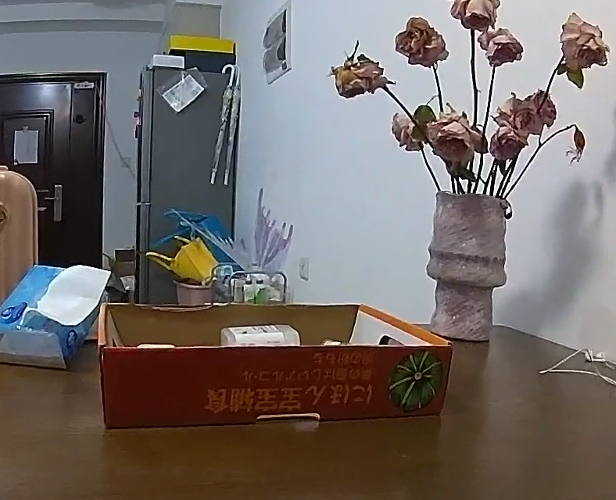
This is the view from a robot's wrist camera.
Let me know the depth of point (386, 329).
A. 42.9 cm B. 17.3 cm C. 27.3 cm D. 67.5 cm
D.
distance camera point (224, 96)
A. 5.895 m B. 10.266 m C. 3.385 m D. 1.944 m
C.
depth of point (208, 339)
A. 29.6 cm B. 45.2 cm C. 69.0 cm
C.
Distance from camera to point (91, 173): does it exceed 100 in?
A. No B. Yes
B.
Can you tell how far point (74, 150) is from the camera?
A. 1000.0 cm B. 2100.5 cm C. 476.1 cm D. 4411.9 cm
C.
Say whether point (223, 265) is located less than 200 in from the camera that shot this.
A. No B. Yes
B.
